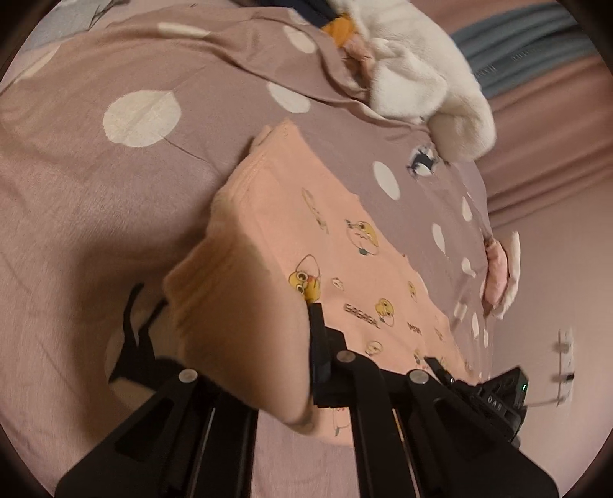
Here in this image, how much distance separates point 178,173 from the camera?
133 mm

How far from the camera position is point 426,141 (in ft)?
1.353

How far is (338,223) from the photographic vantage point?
200 millimetres

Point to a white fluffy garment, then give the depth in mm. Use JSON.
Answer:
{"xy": [421, 65], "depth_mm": 291}

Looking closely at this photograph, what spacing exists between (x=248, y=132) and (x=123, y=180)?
0.116 m

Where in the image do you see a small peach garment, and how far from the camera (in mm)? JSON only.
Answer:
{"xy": [325, 237], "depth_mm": 180}

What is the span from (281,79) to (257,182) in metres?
0.194

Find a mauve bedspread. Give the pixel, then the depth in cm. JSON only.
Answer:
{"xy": [114, 191], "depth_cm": 10.1}

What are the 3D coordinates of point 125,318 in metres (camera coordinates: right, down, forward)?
(-0.095, 0.036, 0.091)

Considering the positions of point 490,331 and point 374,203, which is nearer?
point 374,203

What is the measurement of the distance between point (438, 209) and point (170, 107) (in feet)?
1.651

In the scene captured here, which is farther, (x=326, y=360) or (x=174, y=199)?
(x=174, y=199)

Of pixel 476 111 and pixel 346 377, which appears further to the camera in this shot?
pixel 476 111

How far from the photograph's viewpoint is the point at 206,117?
0.517 ft

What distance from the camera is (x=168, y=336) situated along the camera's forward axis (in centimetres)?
10.5

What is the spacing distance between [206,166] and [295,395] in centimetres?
15.1

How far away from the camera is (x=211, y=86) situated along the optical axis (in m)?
0.168

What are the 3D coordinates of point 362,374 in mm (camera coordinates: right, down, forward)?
(19, 43, 71)

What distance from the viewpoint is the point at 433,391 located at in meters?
0.060

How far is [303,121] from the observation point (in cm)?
24.4
